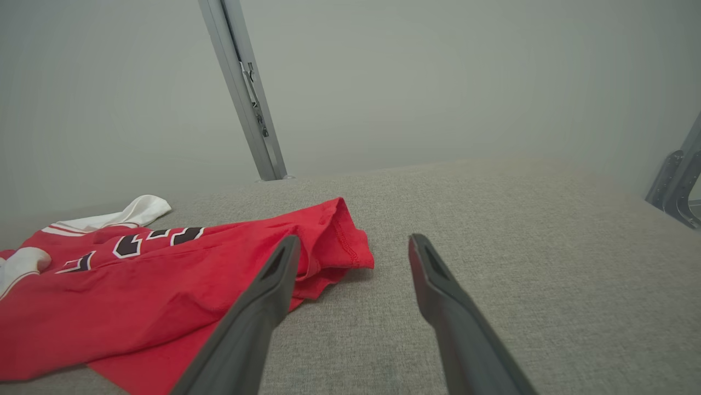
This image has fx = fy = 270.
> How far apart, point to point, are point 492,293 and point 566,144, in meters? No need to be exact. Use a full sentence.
The actual distance between point 492,293 and point 566,144 is close to 0.63 meters.
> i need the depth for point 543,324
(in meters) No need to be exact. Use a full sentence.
Seen from the camera, point 543,324 lies at a depth of 0.17 meters.
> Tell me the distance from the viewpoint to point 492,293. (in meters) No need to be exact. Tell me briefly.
The z-distance from the camera to point 492,293 is 0.19 meters.
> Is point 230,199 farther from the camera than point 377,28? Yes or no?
no
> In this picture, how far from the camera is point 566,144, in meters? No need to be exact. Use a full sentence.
From where the picture was taken, point 566,144 is about 0.62 meters away.
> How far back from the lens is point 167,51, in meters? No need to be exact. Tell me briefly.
The camera's distance to point 167,51 comes out to 0.55 meters.
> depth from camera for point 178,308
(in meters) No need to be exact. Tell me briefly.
Point 178,308 sits 0.18 meters from the camera.
